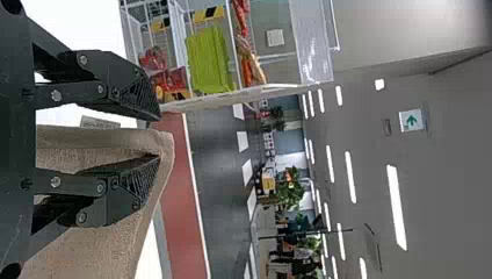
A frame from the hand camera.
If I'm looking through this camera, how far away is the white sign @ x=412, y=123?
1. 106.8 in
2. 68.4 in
1.
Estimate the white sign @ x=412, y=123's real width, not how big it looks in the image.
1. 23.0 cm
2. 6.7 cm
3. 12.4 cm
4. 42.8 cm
1.
